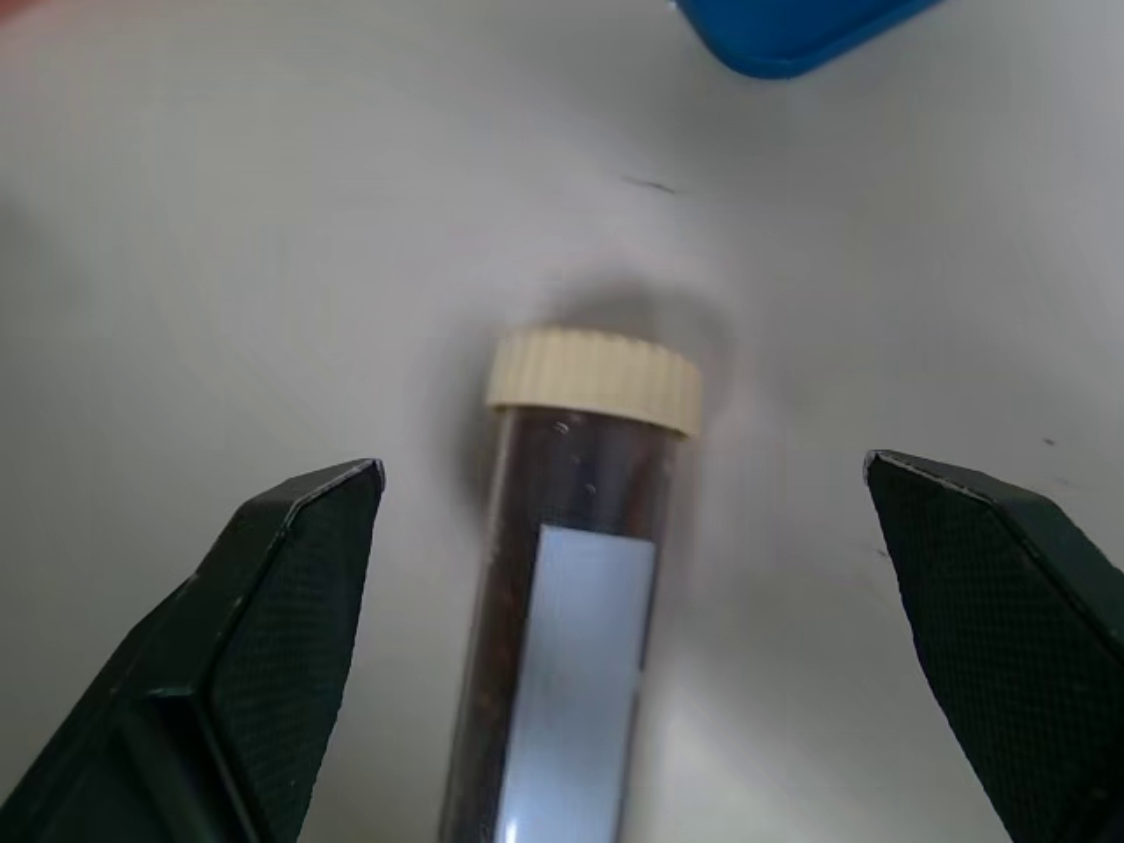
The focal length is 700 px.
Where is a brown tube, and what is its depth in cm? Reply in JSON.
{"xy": [562, 613], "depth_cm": 10.1}
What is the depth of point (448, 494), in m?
0.12
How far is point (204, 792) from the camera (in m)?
0.06
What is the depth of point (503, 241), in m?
0.13
